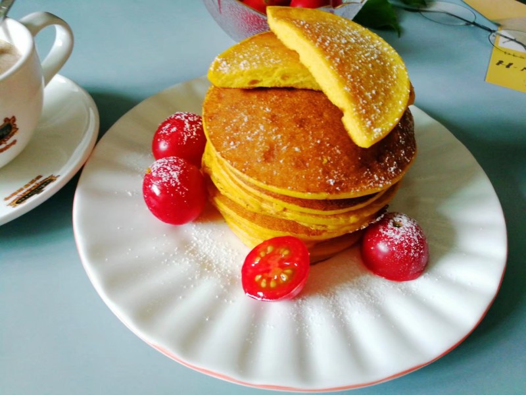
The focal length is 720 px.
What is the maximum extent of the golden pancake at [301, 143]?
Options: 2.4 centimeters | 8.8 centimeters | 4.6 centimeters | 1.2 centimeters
8.8 centimeters

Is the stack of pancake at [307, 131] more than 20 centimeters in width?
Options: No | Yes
No

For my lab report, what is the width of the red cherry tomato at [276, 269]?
2.6 centimeters

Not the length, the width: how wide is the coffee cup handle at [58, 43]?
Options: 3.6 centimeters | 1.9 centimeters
1.9 centimeters

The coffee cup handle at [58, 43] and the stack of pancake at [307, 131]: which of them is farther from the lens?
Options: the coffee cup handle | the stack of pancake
the coffee cup handle

